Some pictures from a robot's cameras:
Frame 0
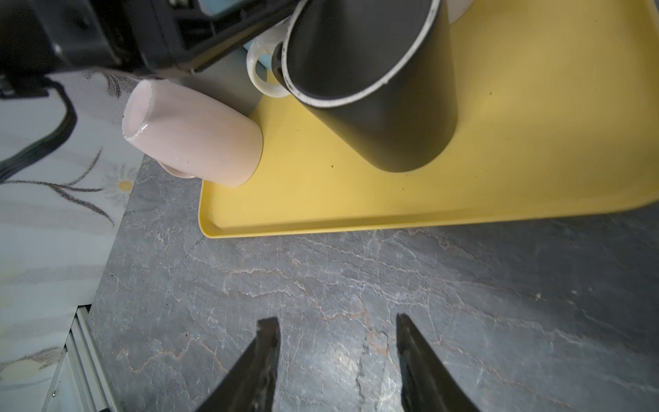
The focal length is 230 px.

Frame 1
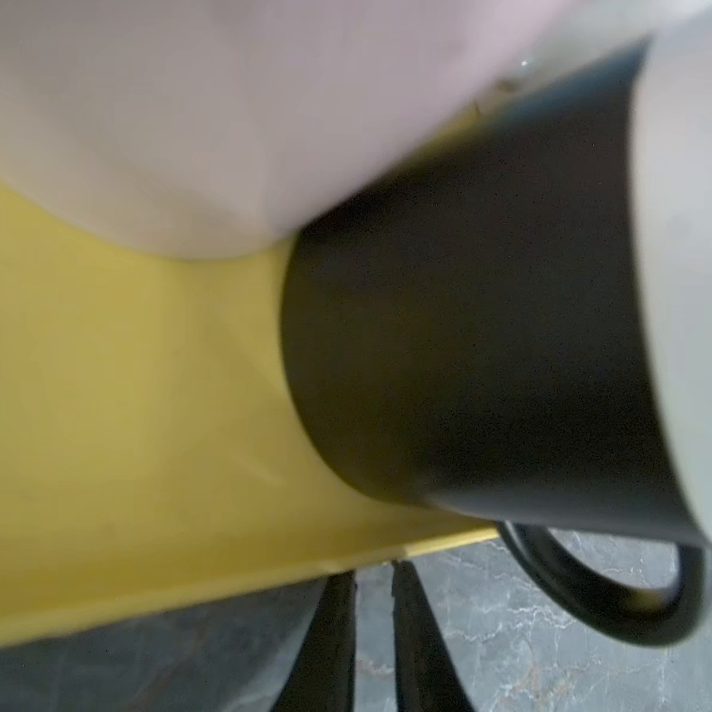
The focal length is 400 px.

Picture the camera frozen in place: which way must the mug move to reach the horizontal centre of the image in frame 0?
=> right
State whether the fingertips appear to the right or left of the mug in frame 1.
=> left
